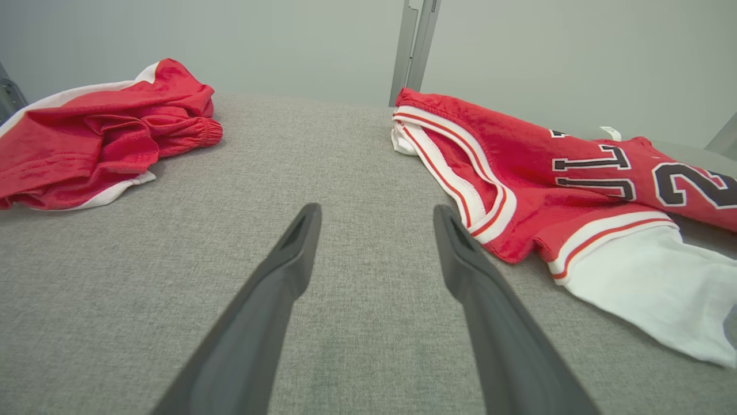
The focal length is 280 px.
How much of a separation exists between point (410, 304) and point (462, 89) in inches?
26.02

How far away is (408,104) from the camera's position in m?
0.291

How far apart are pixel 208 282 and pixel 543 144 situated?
0.285m

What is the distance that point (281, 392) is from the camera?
0.132 m

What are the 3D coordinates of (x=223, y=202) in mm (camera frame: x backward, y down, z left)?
(-216, 3, 112)

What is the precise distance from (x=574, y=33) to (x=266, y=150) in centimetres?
74.4

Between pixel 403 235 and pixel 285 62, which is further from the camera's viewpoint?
pixel 285 62

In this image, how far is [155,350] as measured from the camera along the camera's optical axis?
0.453 feet

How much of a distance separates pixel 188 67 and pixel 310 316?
73.6 centimetres

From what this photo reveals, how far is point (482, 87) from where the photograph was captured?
69.4 centimetres

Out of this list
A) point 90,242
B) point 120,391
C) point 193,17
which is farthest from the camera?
point 193,17

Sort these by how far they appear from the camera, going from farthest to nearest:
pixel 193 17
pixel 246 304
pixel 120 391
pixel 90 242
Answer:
1. pixel 193 17
2. pixel 90 242
3. pixel 120 391
4. pixel 246 304

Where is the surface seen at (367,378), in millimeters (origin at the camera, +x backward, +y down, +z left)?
(-141, 92, 0)

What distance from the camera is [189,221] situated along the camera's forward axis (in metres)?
0.199

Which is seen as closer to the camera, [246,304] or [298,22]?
[246,304]

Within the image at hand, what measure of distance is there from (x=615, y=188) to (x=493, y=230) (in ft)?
0.431

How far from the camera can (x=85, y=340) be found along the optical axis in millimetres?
136

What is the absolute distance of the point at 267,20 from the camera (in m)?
0.597

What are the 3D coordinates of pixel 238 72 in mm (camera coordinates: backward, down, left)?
(-664, -302, 310)

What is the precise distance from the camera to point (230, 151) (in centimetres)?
26.7

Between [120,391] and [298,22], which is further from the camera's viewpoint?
[298,22]

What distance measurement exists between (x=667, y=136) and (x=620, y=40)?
38.3 cm

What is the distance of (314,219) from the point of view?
0.095m
